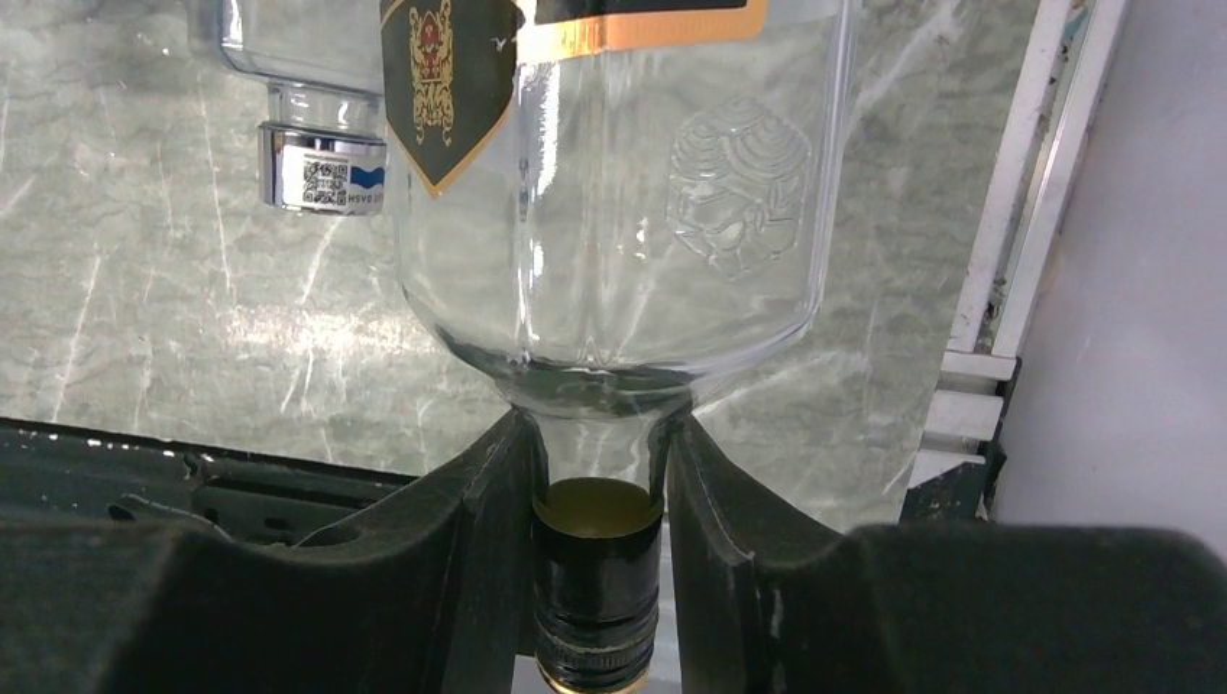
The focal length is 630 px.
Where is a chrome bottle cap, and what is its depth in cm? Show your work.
Location: (321, 166)
Opposite edges: (315, 213), (324, 132)
Apparent size = √((324 - 315)² + (213 - 132)²) = 81 px
True size ≈ 2.2 cm
Depth = focal length × true size / apparent size = 630 × 2.2 / 81 = 17.1 cm
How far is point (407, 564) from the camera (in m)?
0.061
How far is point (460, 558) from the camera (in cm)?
7.9
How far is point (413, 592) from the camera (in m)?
0.062
